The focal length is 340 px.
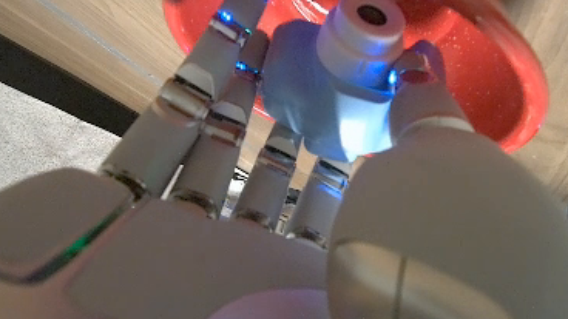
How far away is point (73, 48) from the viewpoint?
44.5 centimetres

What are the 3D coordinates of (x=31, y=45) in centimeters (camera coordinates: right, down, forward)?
(-35.2, -15.0, 50.3)

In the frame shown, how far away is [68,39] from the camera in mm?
415

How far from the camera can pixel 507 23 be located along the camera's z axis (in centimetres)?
8.1

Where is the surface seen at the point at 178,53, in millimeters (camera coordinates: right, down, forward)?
(-100, -95, 331)

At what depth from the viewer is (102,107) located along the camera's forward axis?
61.9 cm

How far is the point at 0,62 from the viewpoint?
504 millimetres

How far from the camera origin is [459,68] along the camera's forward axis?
0.165 meters

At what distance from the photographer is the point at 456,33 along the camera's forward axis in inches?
6.23

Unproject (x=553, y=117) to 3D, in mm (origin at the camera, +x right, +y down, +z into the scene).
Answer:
(170, -24, 201)

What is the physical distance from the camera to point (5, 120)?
509 mm

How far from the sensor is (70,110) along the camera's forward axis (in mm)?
578
